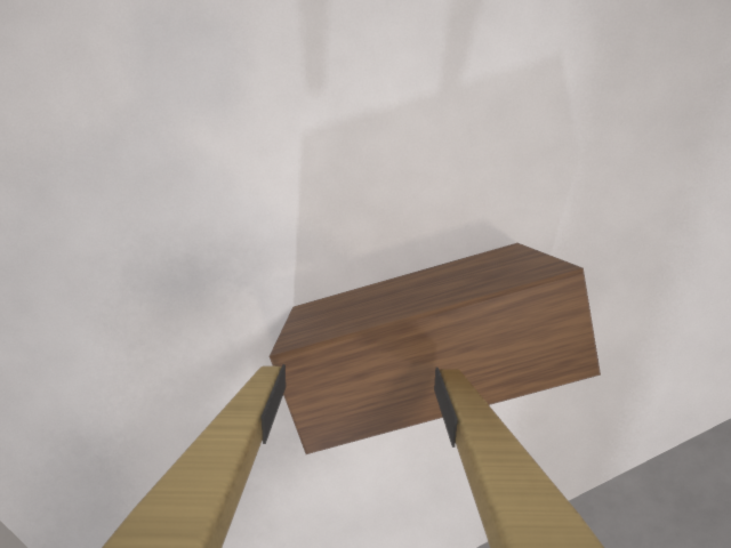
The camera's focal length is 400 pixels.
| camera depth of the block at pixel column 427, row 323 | 15 centimeters |
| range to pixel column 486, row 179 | 21 centimeters |
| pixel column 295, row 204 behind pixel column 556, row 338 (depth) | 5 centimeters |
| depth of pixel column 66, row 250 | 21 centimeters |
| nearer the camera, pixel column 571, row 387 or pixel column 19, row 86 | Pixel column 19, row 86 |
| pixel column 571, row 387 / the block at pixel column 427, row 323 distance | 14 centimeters |
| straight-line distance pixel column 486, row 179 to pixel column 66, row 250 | 22 centimeters |
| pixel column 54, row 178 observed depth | 20 centimeters |
